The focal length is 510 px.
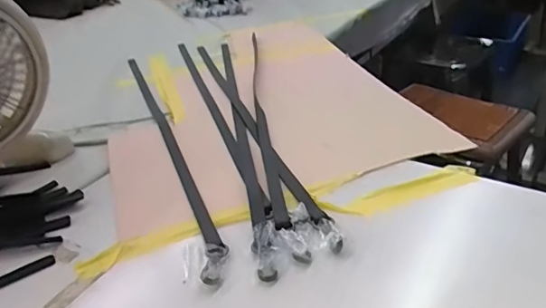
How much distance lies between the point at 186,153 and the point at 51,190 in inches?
6.90

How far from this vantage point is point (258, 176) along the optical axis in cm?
60.8

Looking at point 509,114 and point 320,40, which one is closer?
point 320,40

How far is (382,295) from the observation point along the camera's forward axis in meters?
0.488

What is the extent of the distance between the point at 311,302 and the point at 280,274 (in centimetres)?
3.8

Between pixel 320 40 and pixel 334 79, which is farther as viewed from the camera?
pixel 320 40

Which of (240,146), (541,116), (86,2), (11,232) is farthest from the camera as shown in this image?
(541,116)

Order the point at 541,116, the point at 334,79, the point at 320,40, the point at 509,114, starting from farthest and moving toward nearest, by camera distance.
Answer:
the point at 541,116, the point at 509,114, the point at 320,40, the point at 334,79

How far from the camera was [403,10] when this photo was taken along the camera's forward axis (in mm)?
1375

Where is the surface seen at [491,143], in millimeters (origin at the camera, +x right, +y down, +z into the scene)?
(459, -22, 1073)

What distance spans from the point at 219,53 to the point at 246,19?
0.889ft

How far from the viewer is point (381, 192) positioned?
0.573 meters

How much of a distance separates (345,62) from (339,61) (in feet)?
0.055

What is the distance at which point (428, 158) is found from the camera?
0.619m

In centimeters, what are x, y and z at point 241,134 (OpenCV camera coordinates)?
(-4.3, -2.7, 70.7)

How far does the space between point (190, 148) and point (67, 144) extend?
0.186 metres

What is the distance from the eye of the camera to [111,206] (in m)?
0.599

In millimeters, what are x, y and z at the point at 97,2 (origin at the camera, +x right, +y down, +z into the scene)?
(-507, -437, 1474)

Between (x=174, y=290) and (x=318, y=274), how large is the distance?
0.135m

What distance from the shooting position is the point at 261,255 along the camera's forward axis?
492mm

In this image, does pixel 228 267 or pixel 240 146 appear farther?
pixel 240 146

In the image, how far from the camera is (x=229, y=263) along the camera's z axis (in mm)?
490

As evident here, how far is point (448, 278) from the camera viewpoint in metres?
0.493
